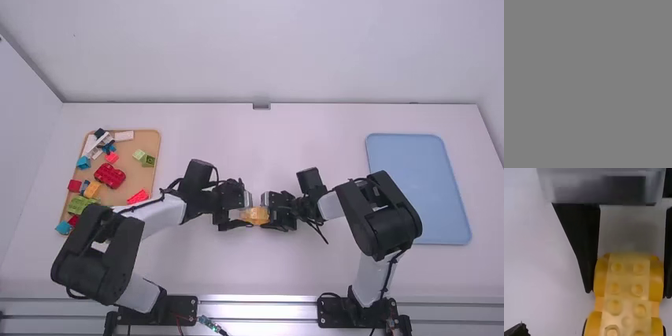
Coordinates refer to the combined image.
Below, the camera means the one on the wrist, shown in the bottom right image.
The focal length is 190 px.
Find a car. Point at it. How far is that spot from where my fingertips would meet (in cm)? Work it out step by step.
Where the fingertips would meet: pixel (612, 334), depth ≈ 9.5 cm
Car: pixel (626, 308), depth ≈ 13.1 cm
Ahead = object depth - fingertip depth = 13.1 - 9.5 = 3.6 cm
Right of the fingertips ≈ 1.0 cm
Down from the fingertips ≈ -0.5 cm
Total distance = √(ahead² + right² + down²) = √(3.6² + 1.0² + (-0.5)²) = 3.8 cm
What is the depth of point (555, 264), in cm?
19.3
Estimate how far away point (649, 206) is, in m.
0.21
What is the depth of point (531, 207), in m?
0.23
